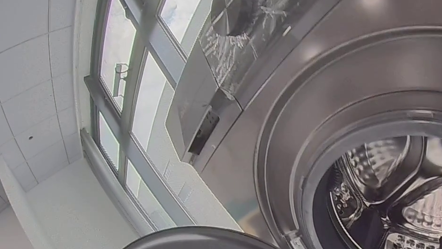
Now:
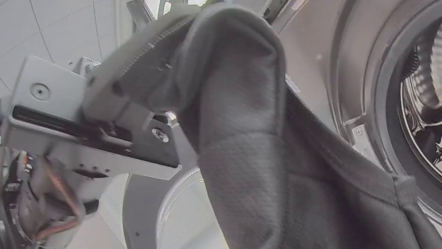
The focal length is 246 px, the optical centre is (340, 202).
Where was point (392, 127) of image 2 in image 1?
[324, 234]
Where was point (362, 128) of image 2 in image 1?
[298, 240]
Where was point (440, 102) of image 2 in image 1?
[379, 182]
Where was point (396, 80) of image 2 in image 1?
[321, 195]
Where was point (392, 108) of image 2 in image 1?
[322, 218]
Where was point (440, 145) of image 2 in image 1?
[386, 219]
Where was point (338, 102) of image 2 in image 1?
[274, 219]
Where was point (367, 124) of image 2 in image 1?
[302, 237]
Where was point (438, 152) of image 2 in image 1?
[385, 226]
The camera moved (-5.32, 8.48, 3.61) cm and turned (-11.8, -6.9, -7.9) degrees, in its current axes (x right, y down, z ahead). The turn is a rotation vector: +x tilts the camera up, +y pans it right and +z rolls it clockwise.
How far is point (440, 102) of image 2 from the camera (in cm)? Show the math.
Match in image 1: (379, 182)
Lens distortion: too large to triangulate
Estimated depth ~ 53.6 cm
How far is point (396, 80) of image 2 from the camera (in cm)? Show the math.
Match in image 1: (321, 195)
Lens distortion: too large to triangulate
Estimated depth ~ 29.3 cm
